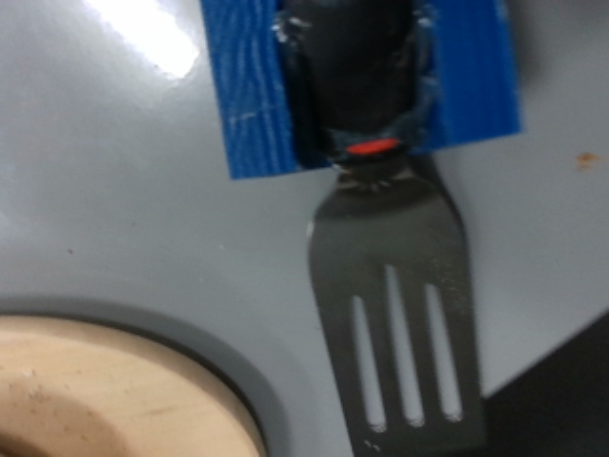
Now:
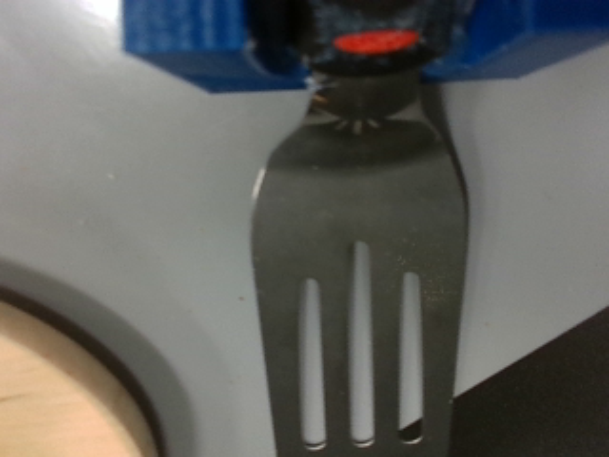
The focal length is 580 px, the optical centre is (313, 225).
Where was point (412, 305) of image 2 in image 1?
[435, 308]
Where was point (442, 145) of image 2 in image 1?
[436, 191]
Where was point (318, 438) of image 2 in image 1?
[380, 421]
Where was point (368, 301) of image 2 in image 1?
[401, 309]
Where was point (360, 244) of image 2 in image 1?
[389, 267]
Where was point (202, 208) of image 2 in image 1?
[273, 254]
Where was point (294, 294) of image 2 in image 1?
[345, 309]
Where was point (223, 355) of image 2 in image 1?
[300, 361]
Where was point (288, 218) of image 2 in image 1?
[334, 253]
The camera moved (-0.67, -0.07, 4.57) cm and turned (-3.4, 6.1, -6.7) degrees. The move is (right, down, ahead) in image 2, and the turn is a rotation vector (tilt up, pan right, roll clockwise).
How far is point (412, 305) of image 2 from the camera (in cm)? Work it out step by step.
In image 1: (435, 308)
Lens distortion: small
With the camera's turn undone = (435, 308) rotated by (3.4, -6.1, 6.7) degrees = (363, 282)
Parallax in x = 363 - 412 = -49 px
Pixels from centre = 363 - 313 = 50 px
Depth = (focal length · move right - pixels from centre · move ahead) / parallax = (580 · (-0.67) - 50 · 4.57) / (-49) = (-388.6 - 228.5) / (-49) = -617.1 / (-49) = 12.6 cm
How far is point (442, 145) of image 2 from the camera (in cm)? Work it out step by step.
In image 1: (436, 191)
Lens distortion: small
With the camera's turn undone = (436, 191) rotated by (3.4, -6.1, 6.7) degrees = (378, 168)
Parallax in x = 378 - 442 = -64 px
Pixels from centre = 378 - 313 = 65 px
Depth = (focal length · move right - pixels from centre · move ahead) / parallax = (580 · (-0.67) - 65 · 4.57) / (-64) = (-388.6 - 297.05) / (-64) = -685.65 / (-64) = 10.7 cm
